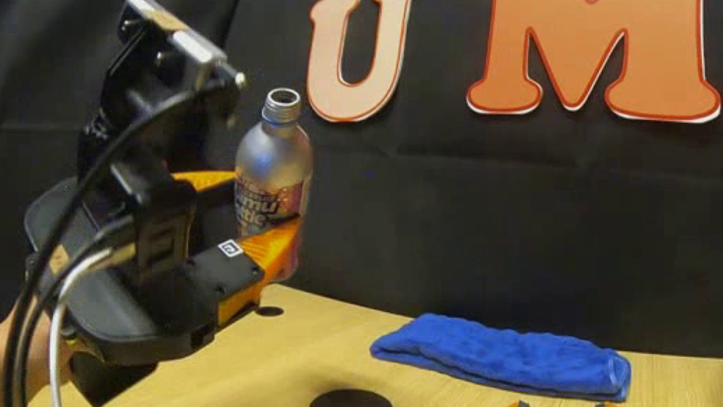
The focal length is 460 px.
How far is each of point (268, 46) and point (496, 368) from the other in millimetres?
948

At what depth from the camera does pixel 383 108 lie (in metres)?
0.771

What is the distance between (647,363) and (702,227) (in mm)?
243

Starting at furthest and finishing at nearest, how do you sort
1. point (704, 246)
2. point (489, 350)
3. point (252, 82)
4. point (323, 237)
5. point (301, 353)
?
1. point (252, 82)
2. point (323, 237)
3. point (301, 353)
4. point (489, 350)
5. point (704, 246)

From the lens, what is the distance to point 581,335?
57.6 cm

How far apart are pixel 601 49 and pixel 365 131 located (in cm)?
43.5

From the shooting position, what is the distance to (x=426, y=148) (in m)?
0.712

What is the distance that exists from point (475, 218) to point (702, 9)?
0.478 meters

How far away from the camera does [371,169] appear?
79.1 centimetres

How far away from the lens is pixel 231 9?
117.7 centimetres

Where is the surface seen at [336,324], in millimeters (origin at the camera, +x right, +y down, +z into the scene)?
(-55, 232, 759)

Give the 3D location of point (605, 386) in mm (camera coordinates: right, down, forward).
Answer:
(265, 251, 422)

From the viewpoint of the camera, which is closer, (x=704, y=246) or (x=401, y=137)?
(x=704, y=246)

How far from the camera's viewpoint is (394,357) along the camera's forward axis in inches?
23.70

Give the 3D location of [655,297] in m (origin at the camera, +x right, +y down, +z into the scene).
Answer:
(0.387, 0.150, 0.490)

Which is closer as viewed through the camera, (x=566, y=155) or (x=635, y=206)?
(x=635, y=206)

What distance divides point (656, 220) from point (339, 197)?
55.9cm

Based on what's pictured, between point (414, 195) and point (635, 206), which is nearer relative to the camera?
point (635, 206)

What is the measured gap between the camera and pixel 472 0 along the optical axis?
650 millimetres

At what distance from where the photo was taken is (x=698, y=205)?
43.0 centimetres

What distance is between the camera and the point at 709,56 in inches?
15.33

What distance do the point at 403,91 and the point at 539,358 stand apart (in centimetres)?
52.7

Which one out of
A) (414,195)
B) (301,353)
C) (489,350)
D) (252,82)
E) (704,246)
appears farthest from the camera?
(252,82)
